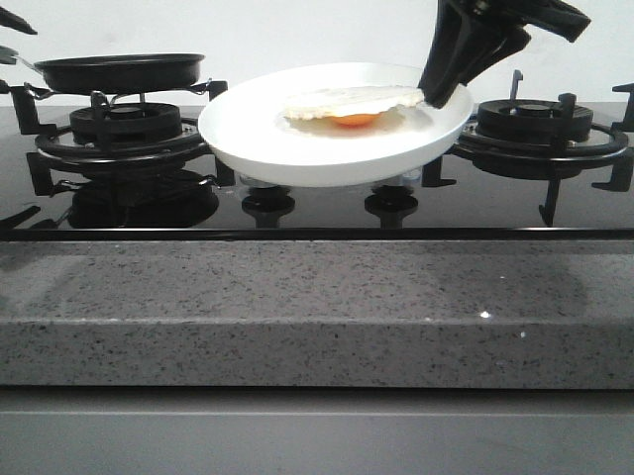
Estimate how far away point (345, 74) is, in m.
0.41
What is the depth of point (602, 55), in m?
0.75
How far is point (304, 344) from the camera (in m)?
0.24
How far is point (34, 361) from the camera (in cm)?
24.2
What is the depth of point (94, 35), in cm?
75.5
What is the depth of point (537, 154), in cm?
44.4
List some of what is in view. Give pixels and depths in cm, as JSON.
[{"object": "white round plate", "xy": [243, 117], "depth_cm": 37.8}, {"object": "fried egg", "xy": [349, 106], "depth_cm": 30.3}, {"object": "black glass gas stove", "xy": [112, 167], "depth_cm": 44.9}]
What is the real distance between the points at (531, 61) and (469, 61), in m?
0.51
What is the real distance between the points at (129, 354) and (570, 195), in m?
0.80
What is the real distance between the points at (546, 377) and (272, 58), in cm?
65.3
